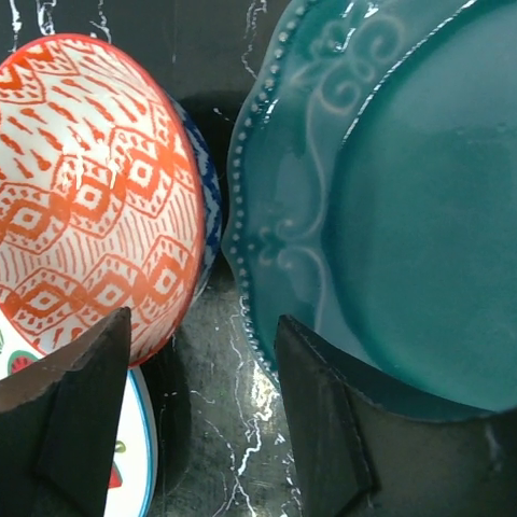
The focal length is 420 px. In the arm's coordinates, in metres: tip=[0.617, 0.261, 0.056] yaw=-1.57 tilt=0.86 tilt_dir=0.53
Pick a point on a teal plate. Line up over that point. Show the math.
Teal plate: pixel (387, 161)
Going straight down, the gripper lands at: (246, 295)
Gap right in the image ≈ 0.055 m
Gap up in the image ≈ 0.054 m
Image right, in the arm's axes = (cos(yaw), sin(yaw)) = (cos(-1.57), sin(-1.57)) = (0.001, -1.000)
Image up, in the arm's axes = (-sin(yaw), cos(yaw)) = (1.000, 0.001)
Move = gap right × image right + gap up × image up = 0.055 × (0.001, -1.000) + 0.054 × (1.000, 0.001) = (0.054, -0.055) m
New position = tip + move = (0.617, 0.261) + (0.054, -0.055) = (0.671, 0.206) m
Distance to move = √(0.054² + (-0.055)²) = 0.077 m
Lined up to begin with (within 0.02 m)? 0.077 ≥ 0.02, so no
